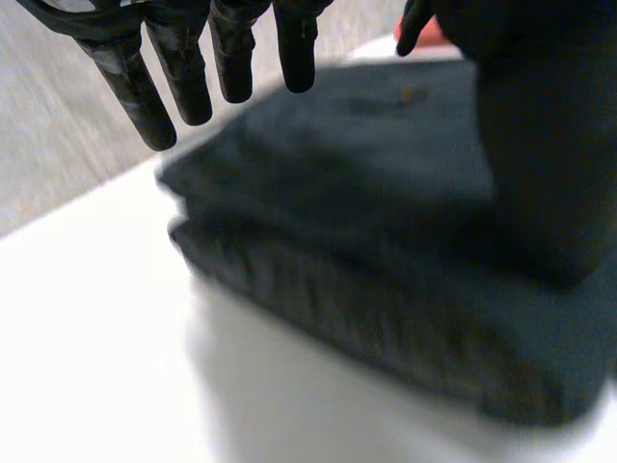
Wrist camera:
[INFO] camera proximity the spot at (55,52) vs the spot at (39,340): The spot at (39,340)
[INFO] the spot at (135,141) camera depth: 23 inches
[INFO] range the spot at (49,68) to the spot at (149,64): 5 inches
